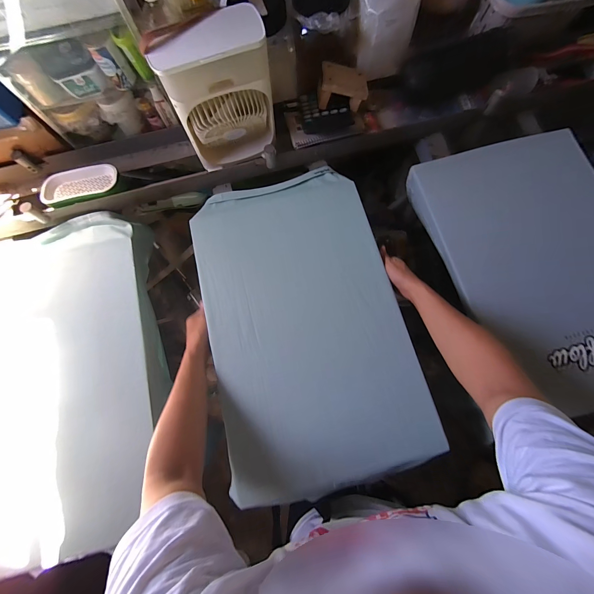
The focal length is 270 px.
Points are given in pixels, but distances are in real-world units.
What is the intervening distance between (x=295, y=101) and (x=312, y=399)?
2.343ft

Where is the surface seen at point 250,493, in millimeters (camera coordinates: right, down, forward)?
(-88, 368, 505)

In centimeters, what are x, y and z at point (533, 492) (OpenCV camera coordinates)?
(21.2, 17.6, 24.3)

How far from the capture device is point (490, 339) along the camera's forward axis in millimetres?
428

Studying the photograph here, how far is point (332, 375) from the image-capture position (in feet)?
1.85

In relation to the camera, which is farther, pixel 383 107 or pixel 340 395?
pixel 383 107

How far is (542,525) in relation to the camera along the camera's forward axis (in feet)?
0.71

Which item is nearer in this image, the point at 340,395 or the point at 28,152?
the point at 340,395

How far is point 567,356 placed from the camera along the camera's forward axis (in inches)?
21.86

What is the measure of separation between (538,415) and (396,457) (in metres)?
0.28

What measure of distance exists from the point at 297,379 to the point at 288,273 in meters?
0.23

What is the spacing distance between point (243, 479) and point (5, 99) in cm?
87.1

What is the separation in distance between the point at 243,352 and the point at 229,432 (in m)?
0.16

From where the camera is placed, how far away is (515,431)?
31.3 cm

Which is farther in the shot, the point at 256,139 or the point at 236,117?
the point at 256,139

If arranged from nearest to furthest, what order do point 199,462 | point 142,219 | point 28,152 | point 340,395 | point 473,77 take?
point 199,462
point 340,395
point 28,152
point 473,77
point 142,219

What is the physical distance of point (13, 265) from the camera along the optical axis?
2.205ft

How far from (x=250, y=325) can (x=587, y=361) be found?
2.285ft

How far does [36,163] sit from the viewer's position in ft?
2.22

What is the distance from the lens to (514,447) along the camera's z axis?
0.30 metres

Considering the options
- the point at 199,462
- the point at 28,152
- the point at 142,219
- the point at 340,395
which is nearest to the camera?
the point at 199,462

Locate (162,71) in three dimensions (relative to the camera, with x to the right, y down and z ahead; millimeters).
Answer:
(-225, -377, 452)

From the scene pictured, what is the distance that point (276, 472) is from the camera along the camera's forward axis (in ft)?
1.70
